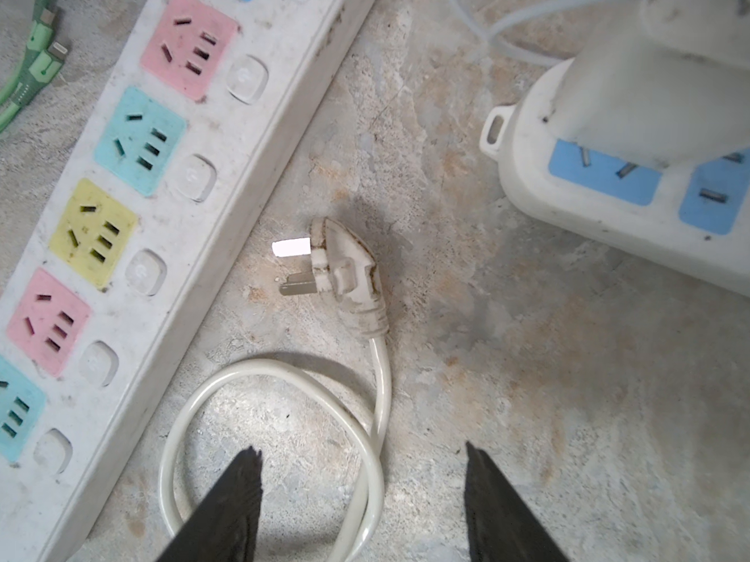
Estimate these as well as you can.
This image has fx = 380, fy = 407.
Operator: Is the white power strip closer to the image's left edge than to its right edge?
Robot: yes
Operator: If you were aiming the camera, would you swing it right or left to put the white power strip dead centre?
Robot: left
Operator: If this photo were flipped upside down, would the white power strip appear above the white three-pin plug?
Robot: no
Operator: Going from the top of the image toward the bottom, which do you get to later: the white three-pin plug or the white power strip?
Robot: the white three-pin plug
